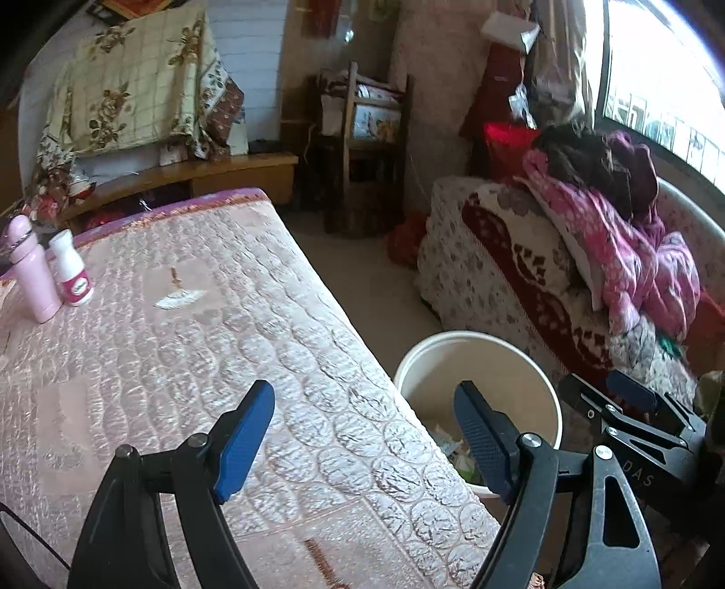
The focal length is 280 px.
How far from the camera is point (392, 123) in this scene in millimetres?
1189

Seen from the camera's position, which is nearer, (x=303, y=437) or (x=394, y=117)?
(x=303, y=437)

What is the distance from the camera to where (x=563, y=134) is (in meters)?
0.472

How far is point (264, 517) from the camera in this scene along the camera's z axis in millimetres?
140

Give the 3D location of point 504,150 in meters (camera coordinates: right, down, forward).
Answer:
(0.474, -0.535, 0.726)

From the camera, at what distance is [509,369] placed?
1.370 feet

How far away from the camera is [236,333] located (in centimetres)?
26.6

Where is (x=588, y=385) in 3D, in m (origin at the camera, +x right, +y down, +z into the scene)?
(0.140, 0.046, 0.125)

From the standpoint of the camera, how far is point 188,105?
847 millimetres

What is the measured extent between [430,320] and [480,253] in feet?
1.199

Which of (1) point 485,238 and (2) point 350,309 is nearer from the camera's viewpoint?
(1) point 485,238

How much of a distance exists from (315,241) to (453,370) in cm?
108.2

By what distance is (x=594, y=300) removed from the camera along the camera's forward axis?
1.467 feet

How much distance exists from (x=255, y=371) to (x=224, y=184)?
1246 millimetres

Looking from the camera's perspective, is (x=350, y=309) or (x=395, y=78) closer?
(x=350, y=309)

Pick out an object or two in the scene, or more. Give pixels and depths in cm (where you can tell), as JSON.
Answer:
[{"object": "pink bottle", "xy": [32, 271]}, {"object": "pink quilted table cover", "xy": [181, 385], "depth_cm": 20.6}, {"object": "small white scrap", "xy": [178, 299], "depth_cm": 29.0}, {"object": "pink label", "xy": [78, 287]}]

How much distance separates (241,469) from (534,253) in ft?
2.239

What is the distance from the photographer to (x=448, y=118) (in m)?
1.211
